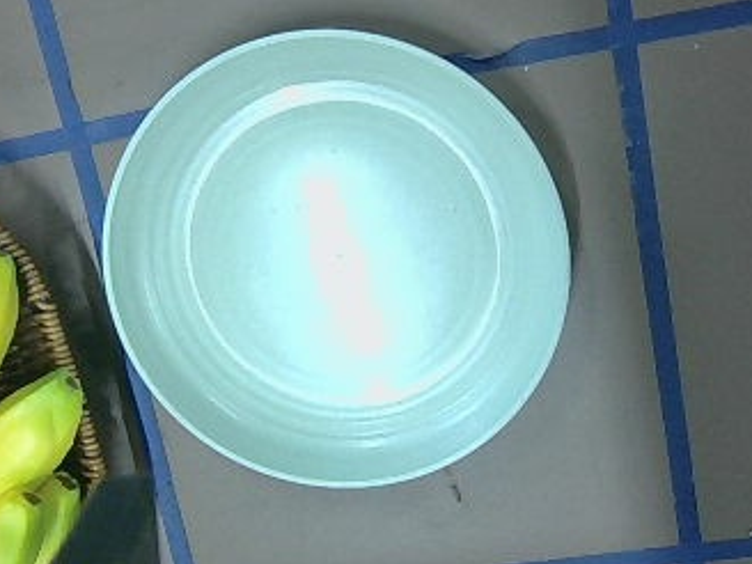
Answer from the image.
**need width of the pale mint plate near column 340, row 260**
19.6 cm

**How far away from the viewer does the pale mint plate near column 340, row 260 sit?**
46.2 cm

